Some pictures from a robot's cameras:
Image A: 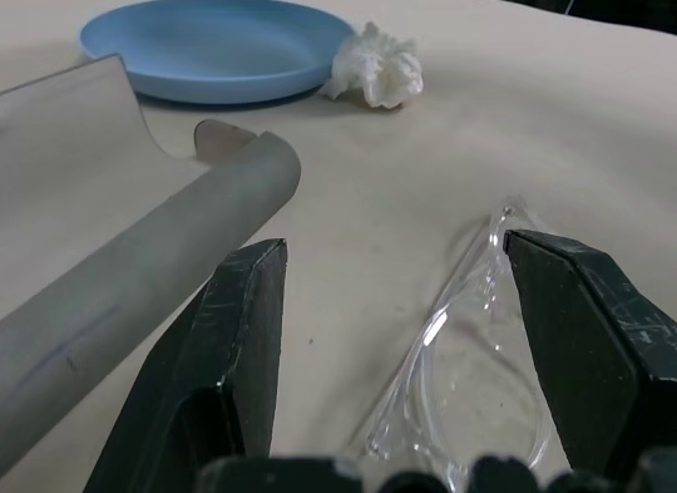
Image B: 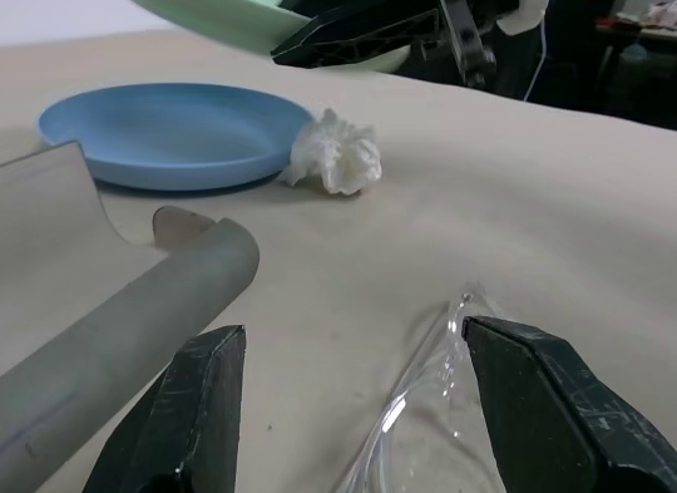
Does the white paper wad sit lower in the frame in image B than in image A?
Yes.

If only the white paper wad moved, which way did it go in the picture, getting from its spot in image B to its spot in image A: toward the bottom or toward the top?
Toward the top.

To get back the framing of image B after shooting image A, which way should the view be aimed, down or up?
Up.

